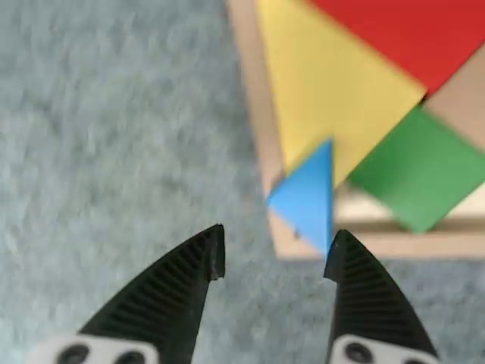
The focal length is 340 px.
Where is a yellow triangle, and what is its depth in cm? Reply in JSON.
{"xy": [333, 84], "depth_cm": 12.1}
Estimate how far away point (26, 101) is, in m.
0.175
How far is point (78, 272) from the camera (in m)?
0.218
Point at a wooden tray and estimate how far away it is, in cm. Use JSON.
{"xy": [250, 90], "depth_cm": 13.2}
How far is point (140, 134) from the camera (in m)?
0.162
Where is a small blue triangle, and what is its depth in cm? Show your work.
Position in the image: (308, 197)
Opposite edges: (267, 197), (333, 197)
Span in pixels = 333 - 267 = 66 px
True span ≈ 2.6 cm
Distance = focal length * true span / span in pixels = 340 * 2.6 / 66 = 13.4 cm
